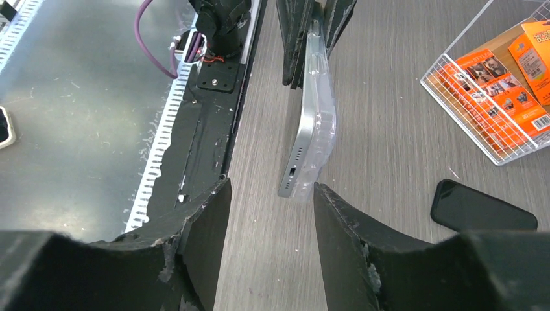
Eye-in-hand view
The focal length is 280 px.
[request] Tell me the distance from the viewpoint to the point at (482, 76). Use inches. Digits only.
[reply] 19.4
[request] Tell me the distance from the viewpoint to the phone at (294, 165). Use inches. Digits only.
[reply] 5.8
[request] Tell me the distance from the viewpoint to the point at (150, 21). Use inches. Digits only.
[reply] 22.8
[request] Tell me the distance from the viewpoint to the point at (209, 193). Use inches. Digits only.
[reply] 4.8
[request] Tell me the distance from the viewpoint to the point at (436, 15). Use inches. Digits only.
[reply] 23.3
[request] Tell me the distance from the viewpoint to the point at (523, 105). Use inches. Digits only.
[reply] 18.6
